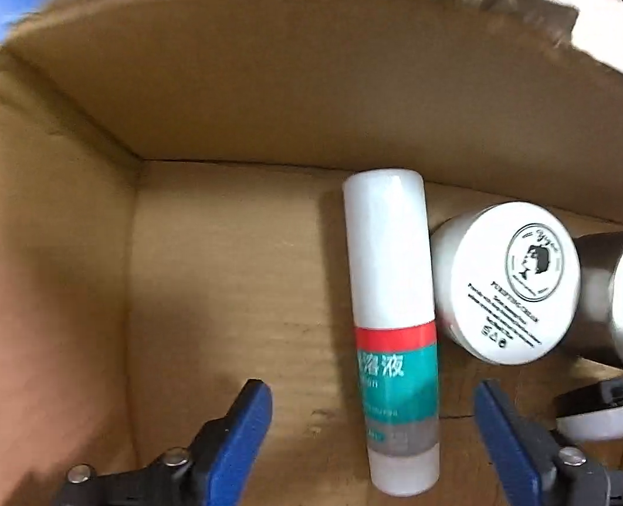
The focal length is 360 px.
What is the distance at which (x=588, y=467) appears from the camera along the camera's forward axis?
5.7 cm

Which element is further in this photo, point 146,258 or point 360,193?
point 146,258

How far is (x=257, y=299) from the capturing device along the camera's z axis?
6.20 inches

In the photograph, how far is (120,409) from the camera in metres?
0.14

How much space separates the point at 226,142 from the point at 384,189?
66 mm

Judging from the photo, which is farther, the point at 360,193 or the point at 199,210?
the point at 199,210

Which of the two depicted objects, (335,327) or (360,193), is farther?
(335,327)

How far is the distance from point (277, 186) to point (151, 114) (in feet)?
0.22

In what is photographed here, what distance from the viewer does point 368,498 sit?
15.4 centimetres

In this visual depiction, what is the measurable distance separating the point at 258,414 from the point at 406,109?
106 mm

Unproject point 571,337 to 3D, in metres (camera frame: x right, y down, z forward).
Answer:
(0.119, 0.037, 0.131)

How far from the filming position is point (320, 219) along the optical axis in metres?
0.16

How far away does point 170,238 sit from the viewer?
15.7 cm

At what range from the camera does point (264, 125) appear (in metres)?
0.12

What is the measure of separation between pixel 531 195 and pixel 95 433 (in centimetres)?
23.3

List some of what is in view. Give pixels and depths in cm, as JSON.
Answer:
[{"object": "cardboard box", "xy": [228, 277], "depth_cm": 15.8}, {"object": "white cream jar", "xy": [510, 283], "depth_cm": 12.1}, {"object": "white bottle", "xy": [392, 324], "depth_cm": 12.6}]

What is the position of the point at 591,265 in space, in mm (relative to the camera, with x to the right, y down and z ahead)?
(116, 2, 117)

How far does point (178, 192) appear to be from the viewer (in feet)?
0.52
